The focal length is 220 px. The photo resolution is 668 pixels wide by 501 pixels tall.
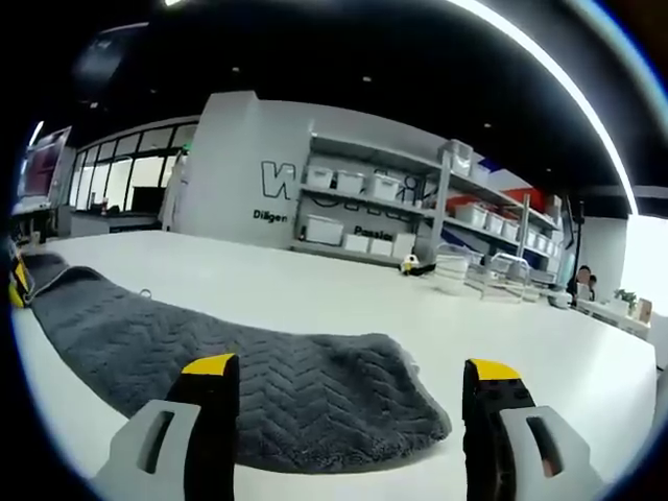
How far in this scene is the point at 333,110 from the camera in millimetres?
2464

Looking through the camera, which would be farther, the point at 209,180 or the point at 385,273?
the point at 209,180

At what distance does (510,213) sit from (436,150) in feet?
5.50

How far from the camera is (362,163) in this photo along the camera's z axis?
2.61m

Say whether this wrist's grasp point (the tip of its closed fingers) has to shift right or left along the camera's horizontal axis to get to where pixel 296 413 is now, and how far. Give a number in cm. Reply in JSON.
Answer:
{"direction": "left", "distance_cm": 4.7}

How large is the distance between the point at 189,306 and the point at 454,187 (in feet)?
10.16

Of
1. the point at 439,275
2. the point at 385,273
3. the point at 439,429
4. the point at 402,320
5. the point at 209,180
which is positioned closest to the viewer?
the point at 439,429

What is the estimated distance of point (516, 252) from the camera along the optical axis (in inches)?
113.69

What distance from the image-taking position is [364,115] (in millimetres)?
2527

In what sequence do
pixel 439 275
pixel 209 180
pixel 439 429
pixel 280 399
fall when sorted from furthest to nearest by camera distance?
1. pixel 209 180
2. pixel 439 275
3. pixel 280 399
4. pixel 439 429

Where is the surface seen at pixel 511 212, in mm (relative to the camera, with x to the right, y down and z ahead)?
(2703, -796, 2829)

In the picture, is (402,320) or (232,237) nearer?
(402,320)

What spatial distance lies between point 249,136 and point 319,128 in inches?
36.53

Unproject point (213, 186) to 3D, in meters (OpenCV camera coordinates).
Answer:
(-1.719, -0.957, 2.339)

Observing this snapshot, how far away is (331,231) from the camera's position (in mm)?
2324

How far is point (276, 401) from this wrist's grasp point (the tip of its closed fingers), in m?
0.08

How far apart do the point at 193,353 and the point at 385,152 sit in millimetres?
2406

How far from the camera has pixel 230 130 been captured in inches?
87.67

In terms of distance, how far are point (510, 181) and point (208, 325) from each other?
4380mm

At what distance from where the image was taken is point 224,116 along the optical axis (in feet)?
7.04

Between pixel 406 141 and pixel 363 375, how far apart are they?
3113mm

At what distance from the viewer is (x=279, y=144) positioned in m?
2.45

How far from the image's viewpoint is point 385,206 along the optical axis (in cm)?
269.9

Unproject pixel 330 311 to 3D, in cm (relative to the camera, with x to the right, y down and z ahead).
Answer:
(-2.9, 8.6, 36.6)

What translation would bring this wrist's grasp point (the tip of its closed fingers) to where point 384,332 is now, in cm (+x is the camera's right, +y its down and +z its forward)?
(4.5, 5.3, 19.1)

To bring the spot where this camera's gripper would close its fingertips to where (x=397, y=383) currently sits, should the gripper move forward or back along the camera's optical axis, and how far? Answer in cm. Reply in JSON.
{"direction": "forward", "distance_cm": 3.2}

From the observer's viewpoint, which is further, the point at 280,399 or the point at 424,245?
the point at 424,245
